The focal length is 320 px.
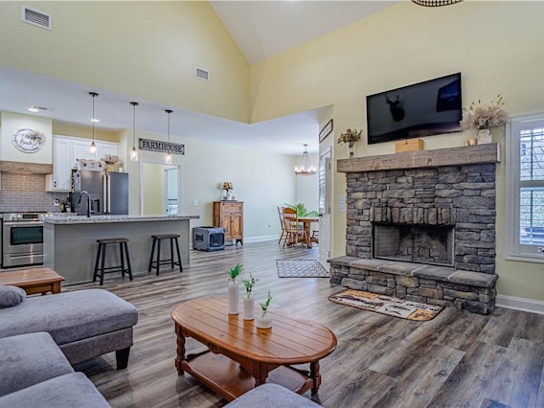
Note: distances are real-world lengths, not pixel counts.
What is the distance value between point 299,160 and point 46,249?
797 cm

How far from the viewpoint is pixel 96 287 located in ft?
15.0

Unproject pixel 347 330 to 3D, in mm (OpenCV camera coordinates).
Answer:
(718, 1214, 3081)

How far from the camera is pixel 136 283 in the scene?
4778mm

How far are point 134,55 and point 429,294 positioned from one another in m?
5.52

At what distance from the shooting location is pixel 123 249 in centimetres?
515

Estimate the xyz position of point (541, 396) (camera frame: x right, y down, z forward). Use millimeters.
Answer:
(1712, 1220, 2057)

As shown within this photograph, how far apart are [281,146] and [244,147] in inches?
44.4

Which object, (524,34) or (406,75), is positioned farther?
(406,75)

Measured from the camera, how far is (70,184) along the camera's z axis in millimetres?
6945

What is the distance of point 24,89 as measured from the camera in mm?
4876

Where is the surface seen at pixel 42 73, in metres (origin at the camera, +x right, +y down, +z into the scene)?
(-3.07, -1.75, 4.27)

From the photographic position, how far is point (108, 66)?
487 centimetres

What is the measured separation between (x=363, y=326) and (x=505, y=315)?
1671 millimetres

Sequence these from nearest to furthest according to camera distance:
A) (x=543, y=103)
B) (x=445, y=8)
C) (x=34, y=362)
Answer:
(x=34, y=362) < (x=543, y=103) < (x=445, y=8)

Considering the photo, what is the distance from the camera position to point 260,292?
172 inches

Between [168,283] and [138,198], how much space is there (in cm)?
350

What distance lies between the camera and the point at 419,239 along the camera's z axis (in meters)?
4.70

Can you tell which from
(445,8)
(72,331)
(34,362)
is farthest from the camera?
(445,8)

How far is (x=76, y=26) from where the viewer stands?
14.7 feet

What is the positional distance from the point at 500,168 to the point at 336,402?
340 centimetres

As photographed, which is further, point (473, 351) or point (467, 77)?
point (467, 77)

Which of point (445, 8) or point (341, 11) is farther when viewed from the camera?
point (341, 11)
